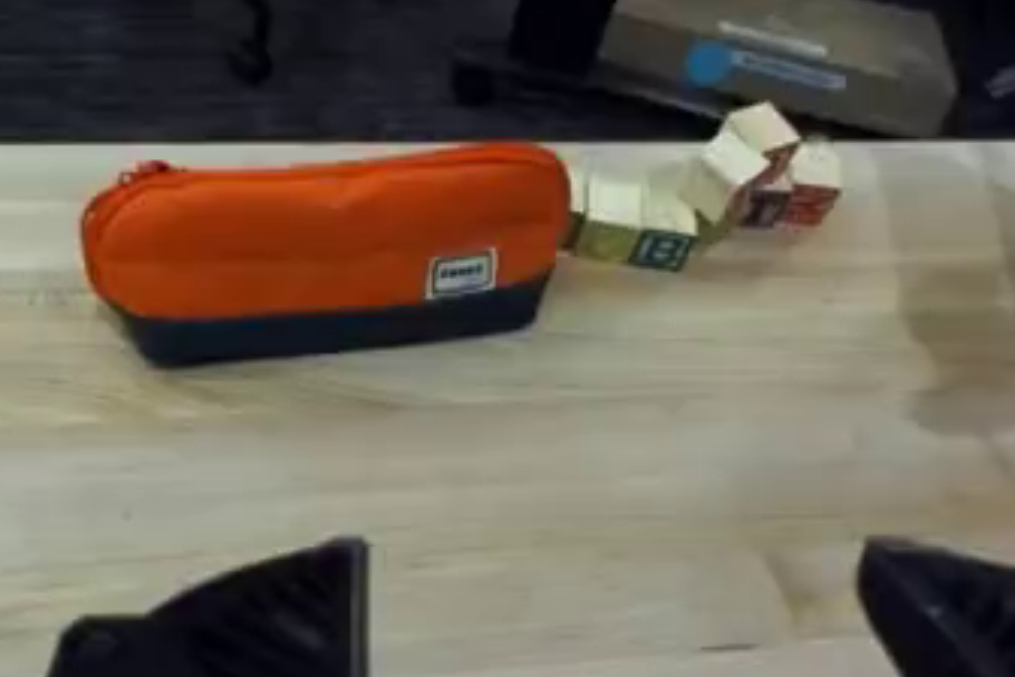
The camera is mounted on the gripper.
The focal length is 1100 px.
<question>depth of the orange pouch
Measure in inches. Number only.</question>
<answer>19.5</answer>
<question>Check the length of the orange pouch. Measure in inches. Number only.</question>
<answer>9.1</answer>
